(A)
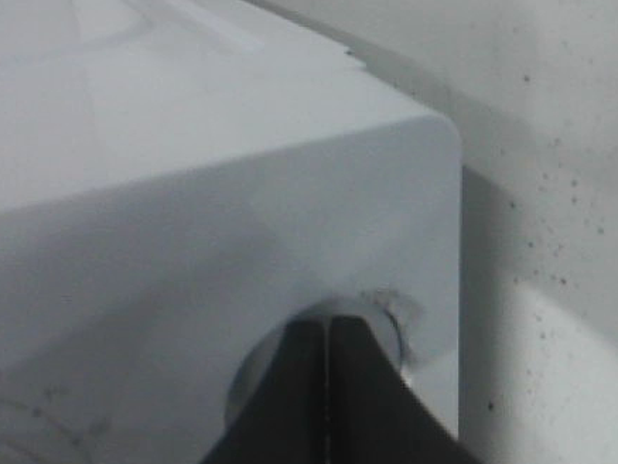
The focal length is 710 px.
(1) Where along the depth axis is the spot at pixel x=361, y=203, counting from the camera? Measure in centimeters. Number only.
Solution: 11.3
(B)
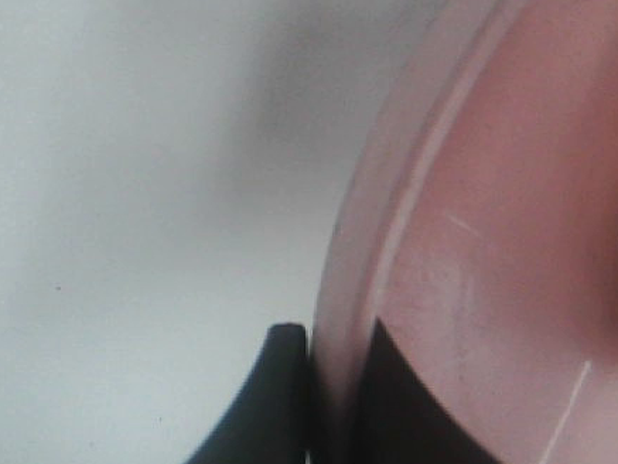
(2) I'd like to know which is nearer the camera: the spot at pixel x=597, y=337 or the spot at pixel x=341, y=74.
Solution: spot at pixel x=597, y=337
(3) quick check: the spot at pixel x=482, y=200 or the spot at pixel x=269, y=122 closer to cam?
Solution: spot at pixel x=482, y=200
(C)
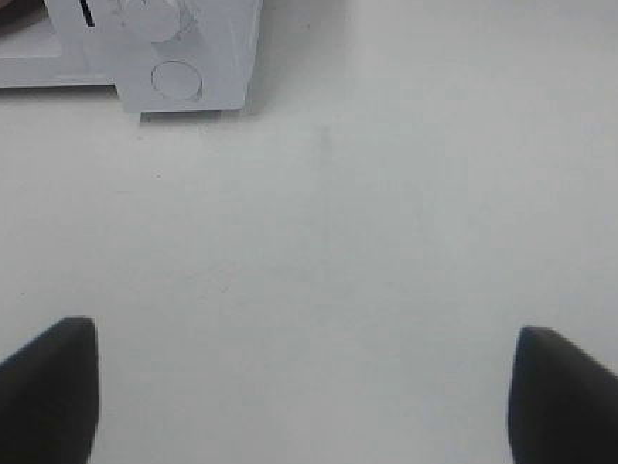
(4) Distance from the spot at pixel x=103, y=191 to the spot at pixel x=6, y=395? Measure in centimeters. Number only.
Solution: 42.1
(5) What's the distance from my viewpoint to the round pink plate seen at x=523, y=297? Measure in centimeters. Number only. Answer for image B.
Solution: 14.0
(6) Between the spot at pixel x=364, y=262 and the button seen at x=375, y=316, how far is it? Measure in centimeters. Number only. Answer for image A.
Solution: 1.1
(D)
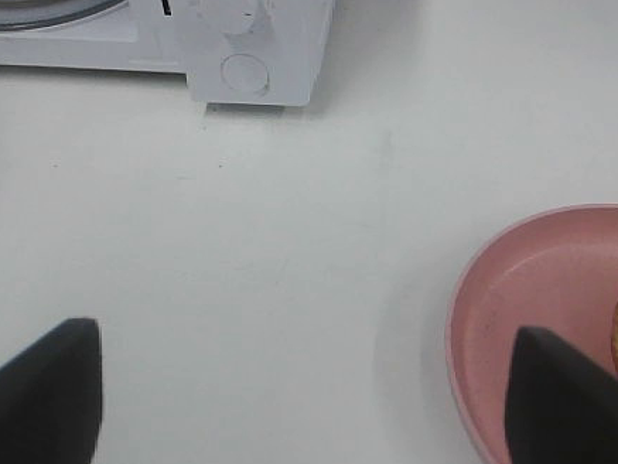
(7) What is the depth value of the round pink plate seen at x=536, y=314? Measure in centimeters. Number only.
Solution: 40.7
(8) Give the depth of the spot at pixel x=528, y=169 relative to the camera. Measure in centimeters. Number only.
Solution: 48.7
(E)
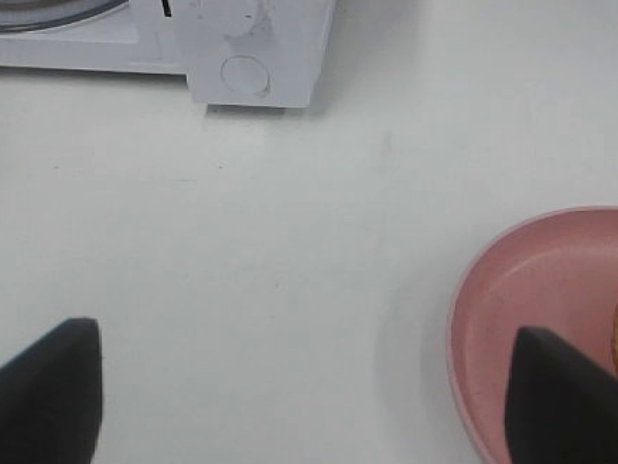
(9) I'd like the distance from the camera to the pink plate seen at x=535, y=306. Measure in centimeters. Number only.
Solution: 41.0
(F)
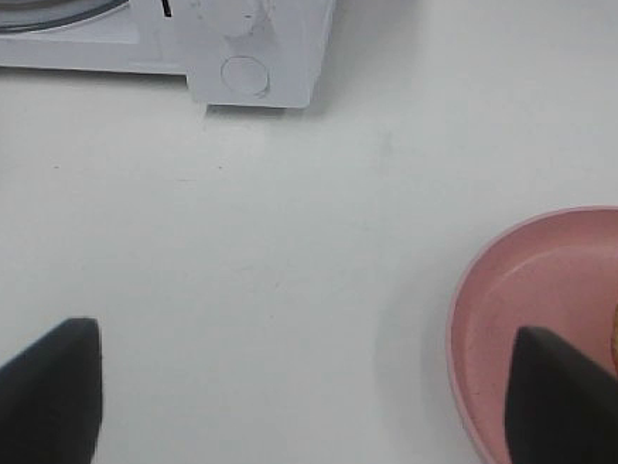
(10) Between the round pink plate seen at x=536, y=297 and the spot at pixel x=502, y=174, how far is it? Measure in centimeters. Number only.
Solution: 10.7
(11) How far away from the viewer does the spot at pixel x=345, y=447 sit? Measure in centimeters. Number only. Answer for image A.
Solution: 8.3
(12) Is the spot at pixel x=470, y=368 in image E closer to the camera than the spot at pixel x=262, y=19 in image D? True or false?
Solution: true
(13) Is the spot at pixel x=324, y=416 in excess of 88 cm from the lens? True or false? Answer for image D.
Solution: false
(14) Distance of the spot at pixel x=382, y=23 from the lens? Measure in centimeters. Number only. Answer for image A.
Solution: 16.6
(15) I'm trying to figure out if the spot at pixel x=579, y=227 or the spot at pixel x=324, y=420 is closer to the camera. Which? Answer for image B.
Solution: spot at pixel x=324, y=420
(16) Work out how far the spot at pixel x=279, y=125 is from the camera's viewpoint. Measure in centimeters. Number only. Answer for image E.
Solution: 53.4
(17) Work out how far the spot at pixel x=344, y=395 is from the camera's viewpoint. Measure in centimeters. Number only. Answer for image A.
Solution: 9.3
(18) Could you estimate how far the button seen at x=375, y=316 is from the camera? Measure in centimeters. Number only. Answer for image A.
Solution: 12.1
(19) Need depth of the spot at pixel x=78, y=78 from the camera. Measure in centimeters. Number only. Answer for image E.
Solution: 58.3
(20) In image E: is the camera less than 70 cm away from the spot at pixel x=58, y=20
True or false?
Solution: true
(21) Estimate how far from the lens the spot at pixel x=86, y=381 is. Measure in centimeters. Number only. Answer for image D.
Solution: 11.1
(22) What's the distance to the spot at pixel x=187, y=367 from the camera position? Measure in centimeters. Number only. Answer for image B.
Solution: 21.3
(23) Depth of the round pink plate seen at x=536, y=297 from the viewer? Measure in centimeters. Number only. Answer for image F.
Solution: 41.4
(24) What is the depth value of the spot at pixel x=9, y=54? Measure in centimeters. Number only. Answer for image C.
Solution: 53.5
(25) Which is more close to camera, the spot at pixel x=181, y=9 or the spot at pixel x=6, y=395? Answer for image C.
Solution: spot at pixel x=6, y=395
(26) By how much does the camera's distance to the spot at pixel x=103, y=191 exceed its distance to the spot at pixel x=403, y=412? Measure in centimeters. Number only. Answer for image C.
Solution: 11.9
